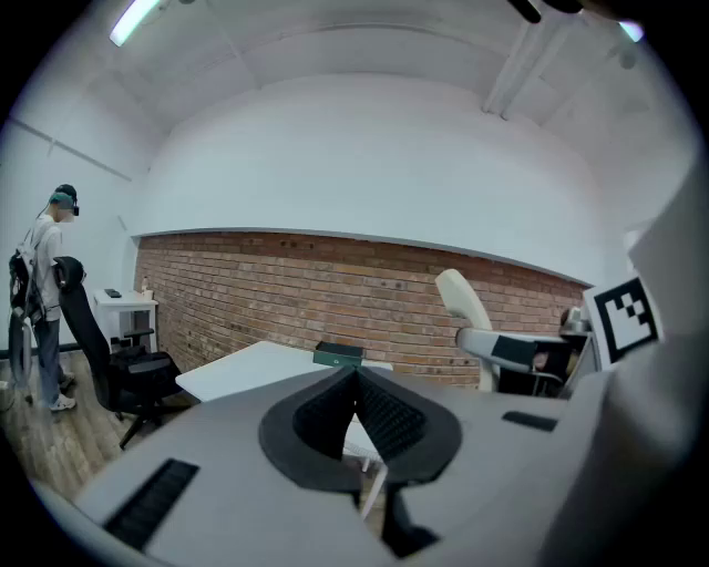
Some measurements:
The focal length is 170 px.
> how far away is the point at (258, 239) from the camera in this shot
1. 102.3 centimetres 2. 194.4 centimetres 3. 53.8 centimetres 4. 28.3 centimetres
1
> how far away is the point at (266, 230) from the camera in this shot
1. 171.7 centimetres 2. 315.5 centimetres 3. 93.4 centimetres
3
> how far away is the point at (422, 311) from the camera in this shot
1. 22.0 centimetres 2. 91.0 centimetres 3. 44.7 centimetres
2
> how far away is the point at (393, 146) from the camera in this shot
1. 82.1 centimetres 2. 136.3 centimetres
1
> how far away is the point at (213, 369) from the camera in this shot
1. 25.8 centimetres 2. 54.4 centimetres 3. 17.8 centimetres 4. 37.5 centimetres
2
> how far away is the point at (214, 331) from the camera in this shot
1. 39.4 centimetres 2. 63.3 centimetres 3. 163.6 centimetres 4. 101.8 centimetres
4
